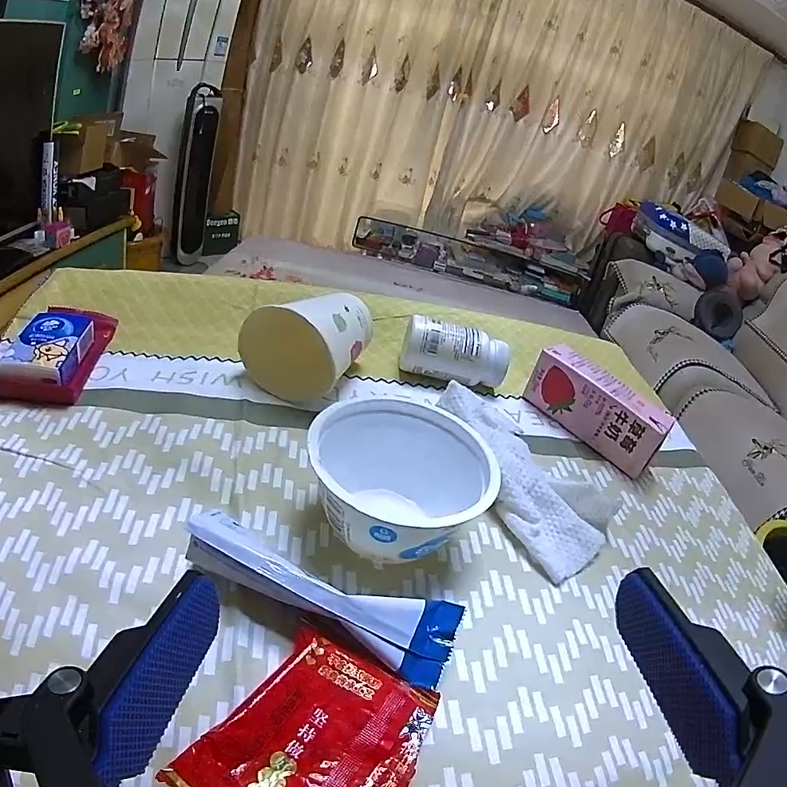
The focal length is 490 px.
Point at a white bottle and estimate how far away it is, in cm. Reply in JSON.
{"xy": [452, 349], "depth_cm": 37.9}
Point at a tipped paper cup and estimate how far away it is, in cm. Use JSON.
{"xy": [305, 349], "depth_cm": 31.1}
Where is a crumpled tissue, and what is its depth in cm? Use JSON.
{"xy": [536, 492], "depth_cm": 30.0}
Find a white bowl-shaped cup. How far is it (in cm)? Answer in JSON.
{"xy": [405, 476], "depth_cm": 28.3}
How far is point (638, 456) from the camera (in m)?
0.357
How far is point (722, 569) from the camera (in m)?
0.308
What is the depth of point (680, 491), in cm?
37.2
